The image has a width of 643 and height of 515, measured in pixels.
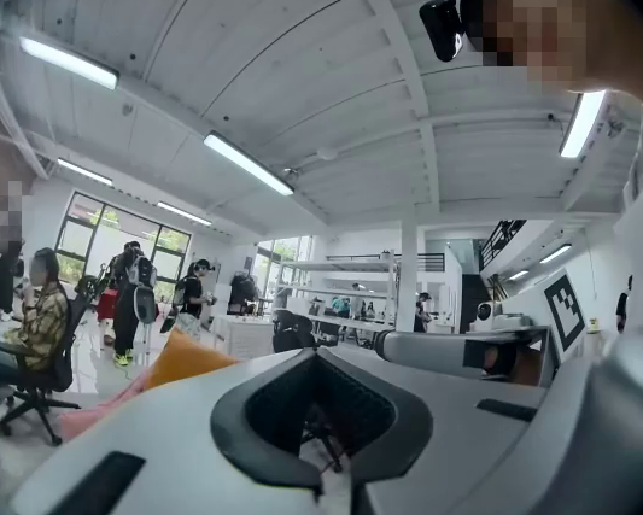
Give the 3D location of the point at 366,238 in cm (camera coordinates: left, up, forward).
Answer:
(-180.3, 77.9, 724.4)

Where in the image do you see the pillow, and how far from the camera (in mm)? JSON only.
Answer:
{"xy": [180, 358], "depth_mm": 566}

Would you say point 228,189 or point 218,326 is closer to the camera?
point 218,326

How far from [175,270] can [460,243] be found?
11896 mm

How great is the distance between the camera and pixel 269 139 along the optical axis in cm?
179.1

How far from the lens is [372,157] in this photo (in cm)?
192.2

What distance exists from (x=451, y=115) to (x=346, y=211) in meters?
2.275

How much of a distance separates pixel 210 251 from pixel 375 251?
584.9cm

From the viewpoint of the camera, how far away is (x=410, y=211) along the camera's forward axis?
2.664m

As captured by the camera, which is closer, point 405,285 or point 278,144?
point 278,144

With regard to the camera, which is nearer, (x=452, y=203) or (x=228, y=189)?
(x=452, y=203)

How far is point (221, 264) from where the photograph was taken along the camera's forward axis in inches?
209.45

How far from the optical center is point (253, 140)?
1.809m

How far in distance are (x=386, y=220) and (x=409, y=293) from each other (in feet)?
3.995

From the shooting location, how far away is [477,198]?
221.8 centimetres

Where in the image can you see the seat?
(56, 362)

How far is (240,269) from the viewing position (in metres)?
5.841

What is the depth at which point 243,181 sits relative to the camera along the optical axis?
2.622 m

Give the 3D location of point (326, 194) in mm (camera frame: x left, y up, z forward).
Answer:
(-80, 994, 2795)
